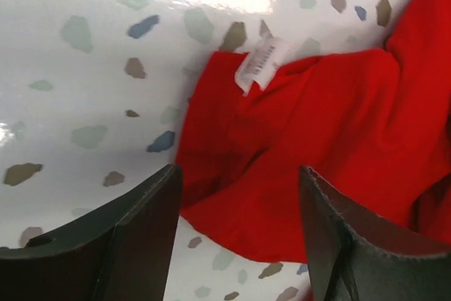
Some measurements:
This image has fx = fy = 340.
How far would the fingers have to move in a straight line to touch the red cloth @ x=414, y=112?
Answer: Around 9.9 cm, I'd say.
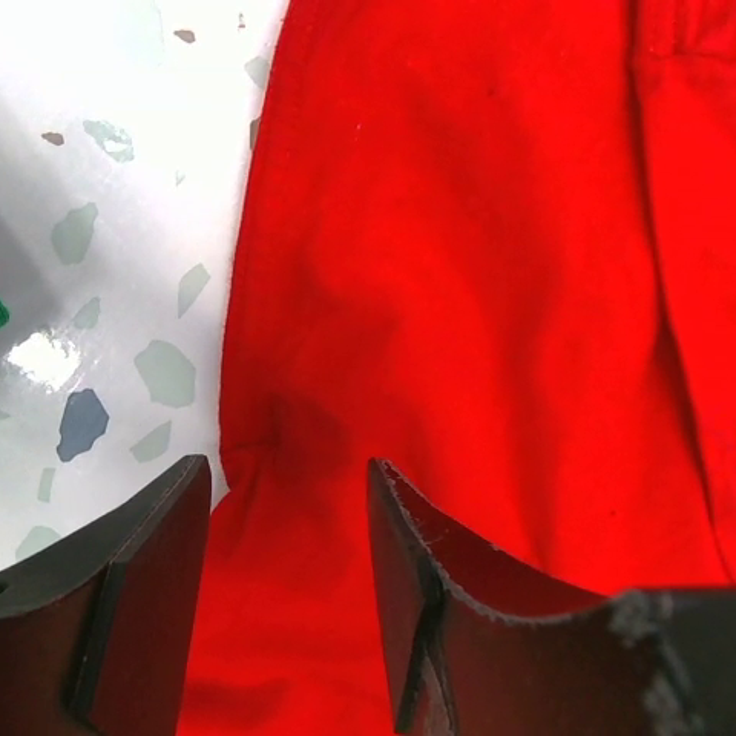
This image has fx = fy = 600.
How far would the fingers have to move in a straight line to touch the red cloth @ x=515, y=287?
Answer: Around 8.6 cm, I'd say.
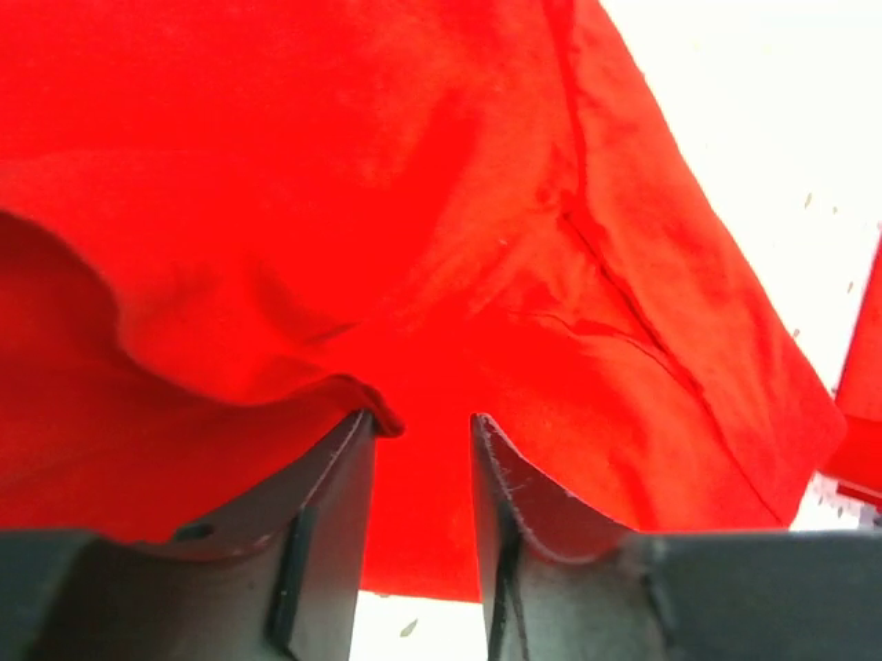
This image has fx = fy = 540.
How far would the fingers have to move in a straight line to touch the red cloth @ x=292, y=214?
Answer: Around 7.2 cm, I'd say.
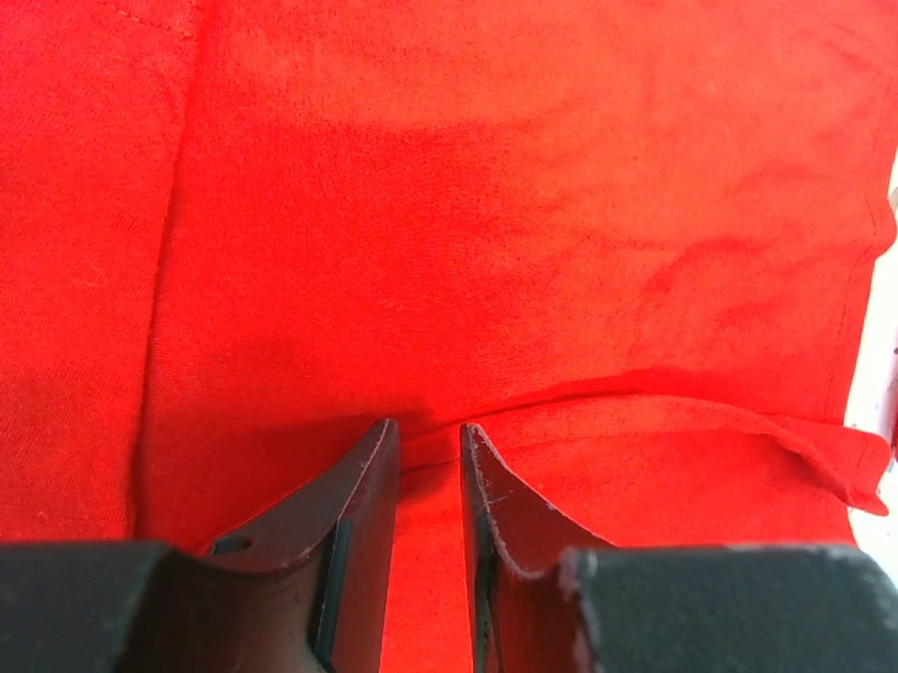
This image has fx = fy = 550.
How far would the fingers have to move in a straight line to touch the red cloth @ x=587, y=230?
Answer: Around 8.7 cm, I'd say.
